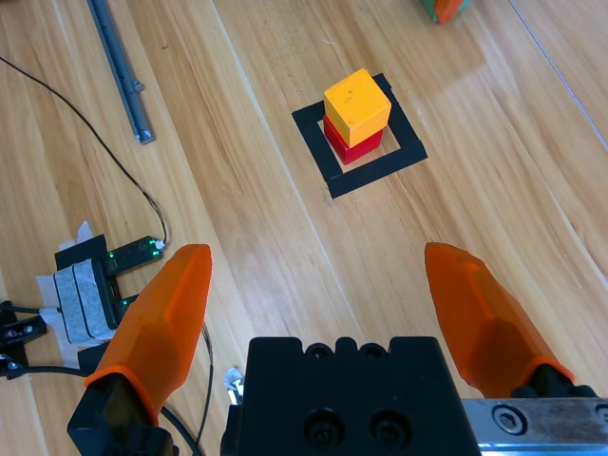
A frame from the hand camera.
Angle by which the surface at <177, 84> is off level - 0 degrees
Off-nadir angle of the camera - 12 degrees
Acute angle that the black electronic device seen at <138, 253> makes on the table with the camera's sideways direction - 20 degrees
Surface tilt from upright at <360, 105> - 88 degrees
